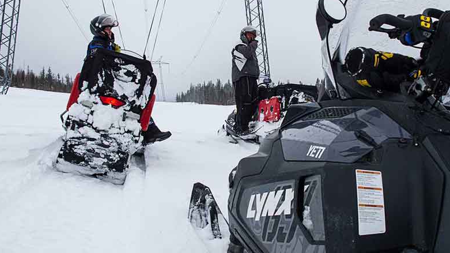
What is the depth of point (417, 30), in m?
1.158
